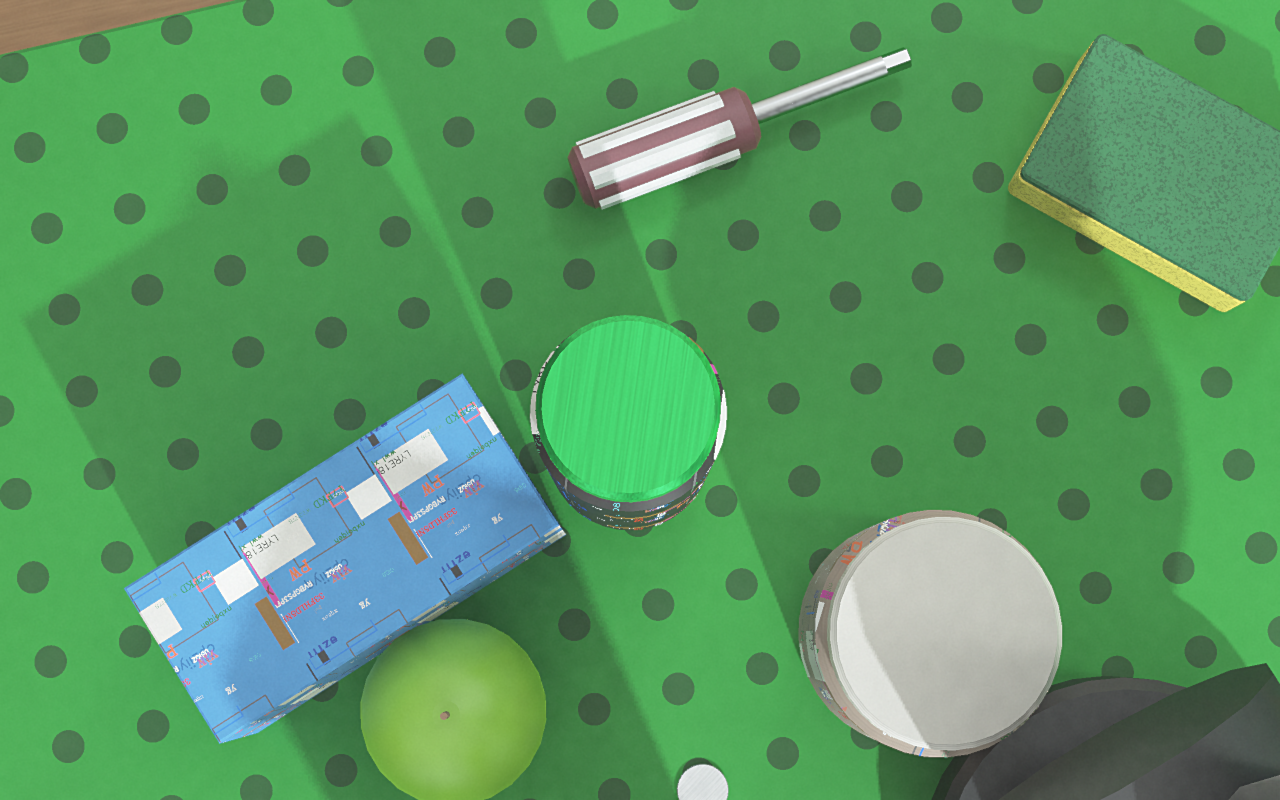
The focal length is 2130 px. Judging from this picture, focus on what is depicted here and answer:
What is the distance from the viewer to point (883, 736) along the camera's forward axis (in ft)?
2.291

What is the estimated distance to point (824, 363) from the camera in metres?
0.792

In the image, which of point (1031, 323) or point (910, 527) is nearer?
point (910, 527)

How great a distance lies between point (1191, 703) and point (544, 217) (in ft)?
0.986

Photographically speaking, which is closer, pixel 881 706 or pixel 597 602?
pixel 881 706

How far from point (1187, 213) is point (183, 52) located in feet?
1.238

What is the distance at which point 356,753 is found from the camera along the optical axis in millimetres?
776

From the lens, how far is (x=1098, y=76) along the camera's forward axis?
2.530 feet

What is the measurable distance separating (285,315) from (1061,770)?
0.329m

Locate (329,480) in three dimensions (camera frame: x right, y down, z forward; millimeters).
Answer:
(-104, 27, 714)

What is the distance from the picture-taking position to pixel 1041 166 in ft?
2.518

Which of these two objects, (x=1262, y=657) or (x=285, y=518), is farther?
(x=1262, y=657)

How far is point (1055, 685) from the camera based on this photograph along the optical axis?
0.769 m

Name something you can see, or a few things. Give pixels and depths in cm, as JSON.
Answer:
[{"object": "box", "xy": [344, 562], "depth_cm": 71.1}, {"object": "screwdriver", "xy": [700, 134], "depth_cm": 77.5}]

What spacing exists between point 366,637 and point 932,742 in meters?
0.189

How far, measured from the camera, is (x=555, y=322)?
2.603ft

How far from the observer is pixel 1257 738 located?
1.945 feet

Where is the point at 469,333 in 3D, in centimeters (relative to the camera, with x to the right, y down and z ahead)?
(-6.4, -2.5, 79.3)
